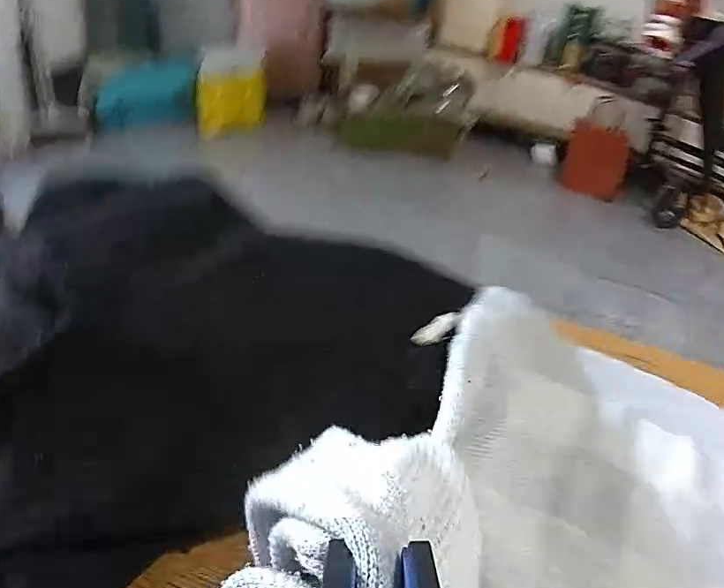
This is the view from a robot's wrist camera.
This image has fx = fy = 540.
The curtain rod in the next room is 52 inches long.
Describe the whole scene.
White and black fabric lies on a wooden surface in the foreground, with dark gripper tips at the bottom edge. Behind it is a grey floor in a cluttered room, with a teal item, a yellow and white container, a reddish-orange bag and assorted things along the wall. The background is blurry.
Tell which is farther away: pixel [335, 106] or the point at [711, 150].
pixel [335, 106]
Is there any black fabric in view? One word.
Yes
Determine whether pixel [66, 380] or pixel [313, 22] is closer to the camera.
pixel [66, 380]
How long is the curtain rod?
52 inches
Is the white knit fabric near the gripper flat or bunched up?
Bunched up
